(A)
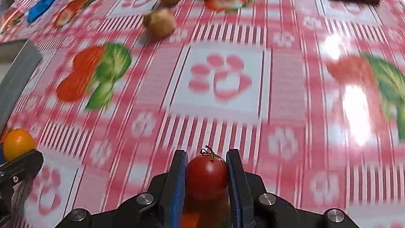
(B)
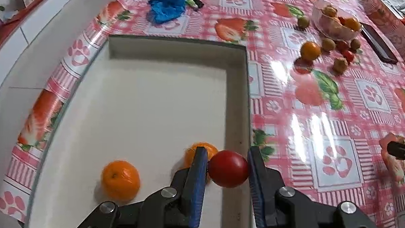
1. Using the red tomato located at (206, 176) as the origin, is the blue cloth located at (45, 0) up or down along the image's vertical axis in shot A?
Up
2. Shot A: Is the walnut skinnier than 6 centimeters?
Yes
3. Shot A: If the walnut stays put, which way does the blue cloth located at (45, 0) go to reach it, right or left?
Right
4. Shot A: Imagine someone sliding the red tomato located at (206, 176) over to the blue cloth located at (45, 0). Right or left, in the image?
Left
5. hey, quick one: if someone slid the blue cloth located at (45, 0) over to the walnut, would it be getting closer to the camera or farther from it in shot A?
Closer
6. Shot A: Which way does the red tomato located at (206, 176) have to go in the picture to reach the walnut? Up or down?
Up
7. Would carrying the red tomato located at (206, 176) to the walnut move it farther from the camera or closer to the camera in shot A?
Farther
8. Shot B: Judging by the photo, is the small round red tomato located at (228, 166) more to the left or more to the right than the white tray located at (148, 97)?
Right
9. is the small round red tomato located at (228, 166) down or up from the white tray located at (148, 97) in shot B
Down
